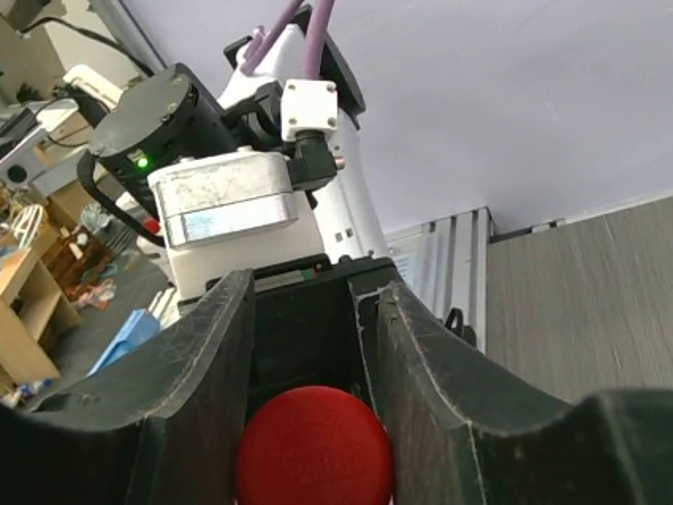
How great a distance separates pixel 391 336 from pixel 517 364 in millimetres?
514

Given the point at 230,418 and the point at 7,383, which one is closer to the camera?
the point at 230,418

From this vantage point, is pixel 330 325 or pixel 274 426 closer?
pixel 274 426

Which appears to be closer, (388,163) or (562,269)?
(562,269)

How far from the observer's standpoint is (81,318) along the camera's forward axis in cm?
309.8

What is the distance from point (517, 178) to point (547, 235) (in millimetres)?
95

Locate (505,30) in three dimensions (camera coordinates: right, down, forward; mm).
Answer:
(183, -240, 657)

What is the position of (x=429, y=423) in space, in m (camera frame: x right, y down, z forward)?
(0.011, 0.020, 0.076)

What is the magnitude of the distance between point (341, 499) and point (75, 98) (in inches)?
24.62

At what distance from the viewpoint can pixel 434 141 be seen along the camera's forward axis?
76.5 cm

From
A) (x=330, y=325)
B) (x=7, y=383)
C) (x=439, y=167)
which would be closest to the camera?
(x=330, y=325)

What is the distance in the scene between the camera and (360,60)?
71.6cm

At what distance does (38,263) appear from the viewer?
9.852ft

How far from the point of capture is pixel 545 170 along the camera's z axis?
2.475 ft

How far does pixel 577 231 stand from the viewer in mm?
693

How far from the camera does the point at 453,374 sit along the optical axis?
8.6 centimetres

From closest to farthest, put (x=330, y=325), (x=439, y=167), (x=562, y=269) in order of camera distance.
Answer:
(x=330, y=325) → (x=562, y=269) → (x=439, y=167)

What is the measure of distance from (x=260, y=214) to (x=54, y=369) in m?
2.857

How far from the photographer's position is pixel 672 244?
613 millimetres

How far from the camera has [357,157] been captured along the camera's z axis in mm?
572

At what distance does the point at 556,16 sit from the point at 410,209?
0.306 m

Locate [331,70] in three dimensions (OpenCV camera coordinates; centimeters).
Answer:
(-0.4, -16.3, 54.4)

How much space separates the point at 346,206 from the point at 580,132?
346mm
